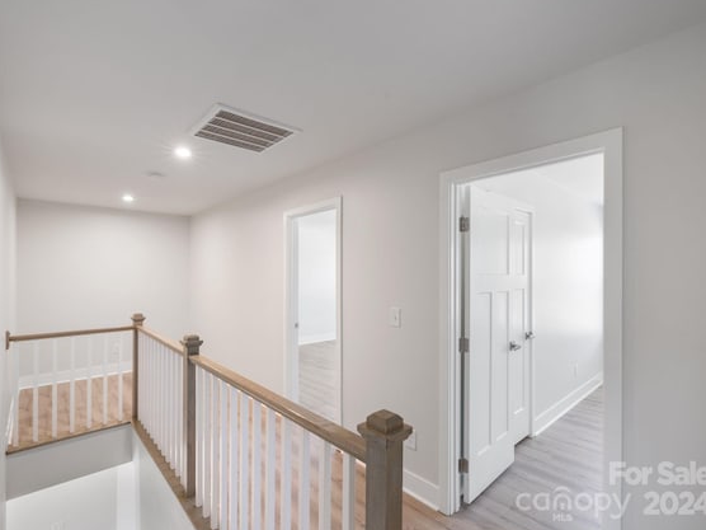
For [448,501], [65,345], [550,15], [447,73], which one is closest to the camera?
[550,15]

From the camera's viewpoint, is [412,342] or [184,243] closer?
[412,342]

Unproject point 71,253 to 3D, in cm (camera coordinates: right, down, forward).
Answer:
(-377, -15, 441)

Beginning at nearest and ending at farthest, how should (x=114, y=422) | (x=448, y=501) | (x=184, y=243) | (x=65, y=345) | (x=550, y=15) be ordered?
(x=550, y=15) < (x=448, y=501) < (x=114, y=422) < (x=65, y=345) < (x=184, y=243)

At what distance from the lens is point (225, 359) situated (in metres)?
4.39

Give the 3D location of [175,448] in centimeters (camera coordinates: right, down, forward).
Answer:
(-122, 125, 230)

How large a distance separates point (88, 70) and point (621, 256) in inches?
99.8

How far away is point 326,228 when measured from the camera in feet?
24.5

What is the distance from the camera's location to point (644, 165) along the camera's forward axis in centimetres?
150

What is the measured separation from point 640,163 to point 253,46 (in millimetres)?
1688

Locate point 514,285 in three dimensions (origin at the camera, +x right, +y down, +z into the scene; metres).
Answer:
(1.24, 0.16, 2.75)

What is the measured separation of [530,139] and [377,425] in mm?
1609

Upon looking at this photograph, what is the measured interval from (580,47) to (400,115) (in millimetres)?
890

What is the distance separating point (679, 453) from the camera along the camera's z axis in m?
1.41

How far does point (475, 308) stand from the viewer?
7.31ft

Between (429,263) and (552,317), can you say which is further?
(552,317)

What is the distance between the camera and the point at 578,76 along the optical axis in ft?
5.45

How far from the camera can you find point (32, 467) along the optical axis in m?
2.77

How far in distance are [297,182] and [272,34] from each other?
190 centimetres

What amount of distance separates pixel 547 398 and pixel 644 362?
2257 mm

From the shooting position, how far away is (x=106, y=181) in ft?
11.0

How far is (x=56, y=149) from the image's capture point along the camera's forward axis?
2489 millimetres

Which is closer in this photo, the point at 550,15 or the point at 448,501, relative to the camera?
the point at 550,15
